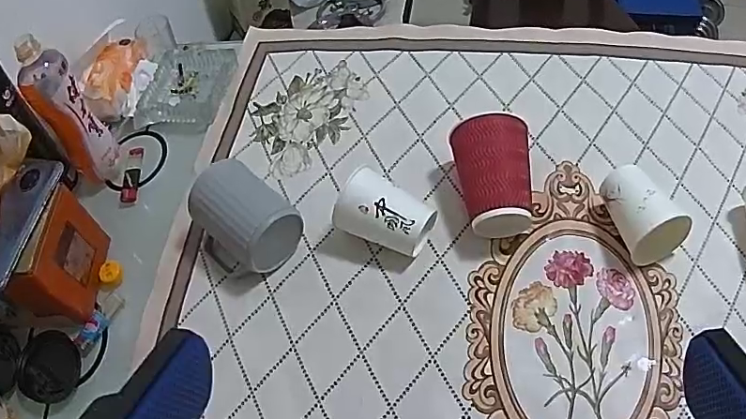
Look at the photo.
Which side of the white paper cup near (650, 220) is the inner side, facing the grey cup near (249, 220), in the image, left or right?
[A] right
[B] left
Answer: B
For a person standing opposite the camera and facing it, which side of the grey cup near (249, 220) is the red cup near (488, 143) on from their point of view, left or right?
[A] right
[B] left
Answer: B
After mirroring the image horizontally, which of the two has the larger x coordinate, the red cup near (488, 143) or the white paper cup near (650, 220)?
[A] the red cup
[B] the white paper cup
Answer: A
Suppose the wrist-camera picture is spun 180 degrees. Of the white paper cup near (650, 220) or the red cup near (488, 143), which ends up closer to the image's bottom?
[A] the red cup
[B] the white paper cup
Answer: A
